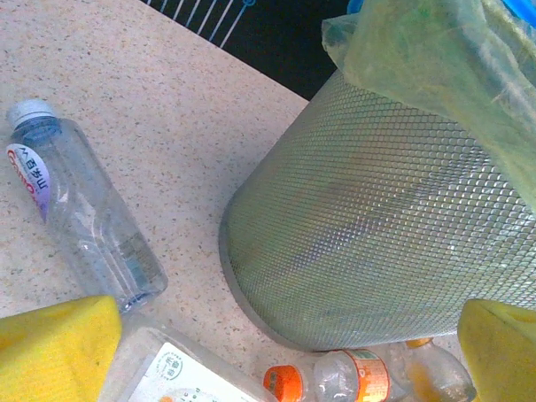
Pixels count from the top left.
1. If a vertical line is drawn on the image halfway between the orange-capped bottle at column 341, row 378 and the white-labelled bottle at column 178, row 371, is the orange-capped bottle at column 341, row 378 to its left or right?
Right.
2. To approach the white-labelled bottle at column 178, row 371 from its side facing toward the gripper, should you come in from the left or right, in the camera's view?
Right.
